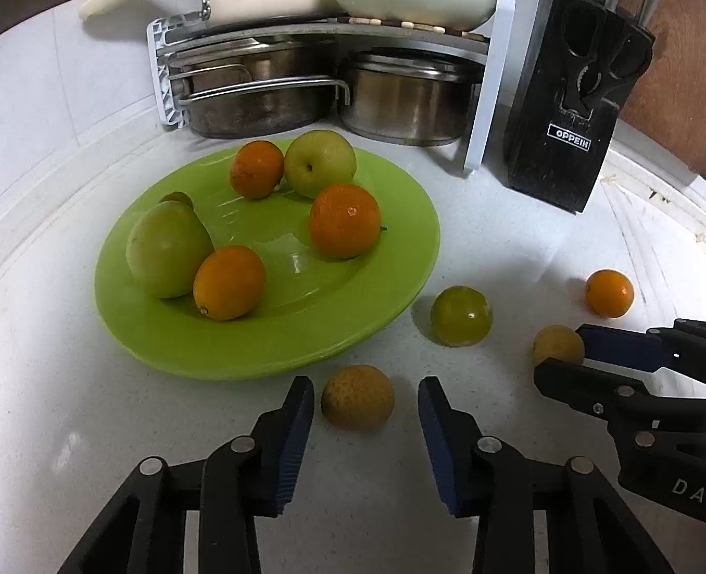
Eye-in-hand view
**What distance separates pixel <452, 281> from the camera?
1) 61 mm
2) 105 mm
3) 181 mm
4) 311 mm**
3)

**Estimate the distance between the camera and pixel <395, 520>.
1) 186 mm
2) 97 mm**
2)

**How far from the camera would you say pixel <421, 148> is?
1) 560 mm
2) 310 mm
3) 171 mm**
2)

**I'd like to know which is nearer the camera: pixel <123, 458> or pixel <265, 70>.
1) pixel <265, 70>
2) pixel <123, 458>**
2)

**What's the depth of pixel <268, 398> in this frame?
1) 583 mm
2) 275 mm
3) 130 mm**
3)

**Please verify whether the lens is less than 100 mm from pixel <119, 135>.
1) No
2) Yes**
1)

